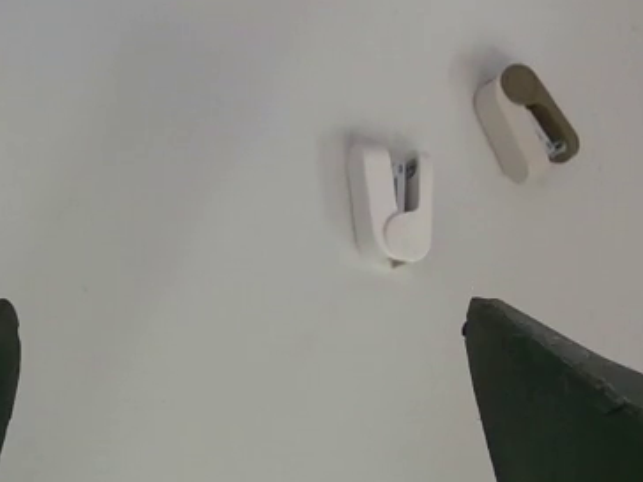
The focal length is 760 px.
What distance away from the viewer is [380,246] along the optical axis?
0.400 meters

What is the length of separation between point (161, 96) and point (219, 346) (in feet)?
0.435

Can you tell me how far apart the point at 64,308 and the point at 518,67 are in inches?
11.29

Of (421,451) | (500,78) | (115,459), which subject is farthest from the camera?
(500,78)

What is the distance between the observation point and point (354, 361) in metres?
0.397

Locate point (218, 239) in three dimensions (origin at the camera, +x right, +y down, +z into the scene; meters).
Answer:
(-0.053, -0.001, 0.384)

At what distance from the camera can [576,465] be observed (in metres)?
0.104

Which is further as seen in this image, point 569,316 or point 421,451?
point 569,316

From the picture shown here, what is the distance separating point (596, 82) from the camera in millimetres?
506

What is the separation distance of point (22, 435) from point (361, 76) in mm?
262

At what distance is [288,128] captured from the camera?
413mm

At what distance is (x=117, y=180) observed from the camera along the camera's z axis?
0.371 m

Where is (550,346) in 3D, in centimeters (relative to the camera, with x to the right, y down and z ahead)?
(3.4, 1.6, 11.7)

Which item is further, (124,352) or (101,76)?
(101,76)

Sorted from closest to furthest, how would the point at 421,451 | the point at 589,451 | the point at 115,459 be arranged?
the point at 589,451 < the point at 115,459 < the point at 421,451

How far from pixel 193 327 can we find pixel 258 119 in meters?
0.118

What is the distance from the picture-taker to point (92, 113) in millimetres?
373

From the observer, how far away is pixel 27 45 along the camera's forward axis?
0.369m

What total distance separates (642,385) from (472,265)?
337 millimetres

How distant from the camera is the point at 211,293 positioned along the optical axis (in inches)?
14.81

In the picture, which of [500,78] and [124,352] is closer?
[124,352]

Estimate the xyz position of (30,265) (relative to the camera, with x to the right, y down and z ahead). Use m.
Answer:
(-0.136, 0.012, 0.346)

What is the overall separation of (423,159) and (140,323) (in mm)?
176
